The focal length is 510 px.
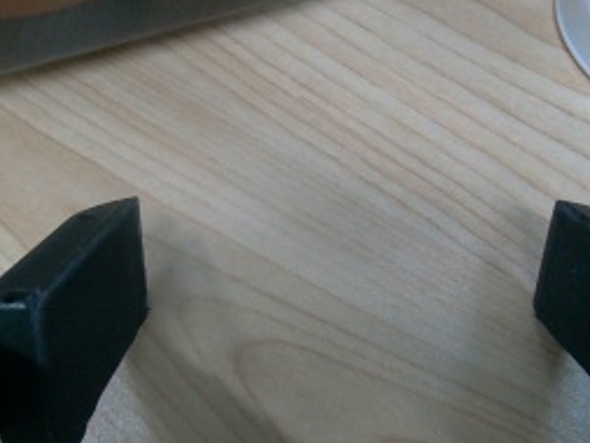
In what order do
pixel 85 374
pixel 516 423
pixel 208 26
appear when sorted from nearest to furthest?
1. pixel 85 374
2. pixel 516 423
3. pixel 208 26

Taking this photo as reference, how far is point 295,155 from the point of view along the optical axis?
118 millimetres

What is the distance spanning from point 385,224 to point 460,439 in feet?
0.143

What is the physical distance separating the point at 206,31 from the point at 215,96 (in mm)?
23

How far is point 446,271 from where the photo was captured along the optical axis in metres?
0.105

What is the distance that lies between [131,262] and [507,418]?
0.072 metres

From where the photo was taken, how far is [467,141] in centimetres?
12.0

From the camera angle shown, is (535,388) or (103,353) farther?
(535,388)

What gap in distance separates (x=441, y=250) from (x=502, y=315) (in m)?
0.017

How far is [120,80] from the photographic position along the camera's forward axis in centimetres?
12.8

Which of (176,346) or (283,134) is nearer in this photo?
(176,346)

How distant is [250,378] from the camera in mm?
96

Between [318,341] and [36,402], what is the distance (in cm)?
5.2

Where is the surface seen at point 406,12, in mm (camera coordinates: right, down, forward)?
(31, -58, 139)

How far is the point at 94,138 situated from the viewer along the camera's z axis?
0.120 m

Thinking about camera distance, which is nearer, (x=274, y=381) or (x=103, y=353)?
(x=103, y=353)

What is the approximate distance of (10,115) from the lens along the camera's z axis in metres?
0.123

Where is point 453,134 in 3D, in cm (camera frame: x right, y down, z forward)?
(3.8, -2.1, 12.1)

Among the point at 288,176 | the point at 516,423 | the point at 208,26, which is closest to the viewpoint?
the point at 516,423

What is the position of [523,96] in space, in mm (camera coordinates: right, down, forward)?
(57, -31, 126)

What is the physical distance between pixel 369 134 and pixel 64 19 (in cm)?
7.9

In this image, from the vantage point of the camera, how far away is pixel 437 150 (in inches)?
4.66

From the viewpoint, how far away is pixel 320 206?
11.2 cm
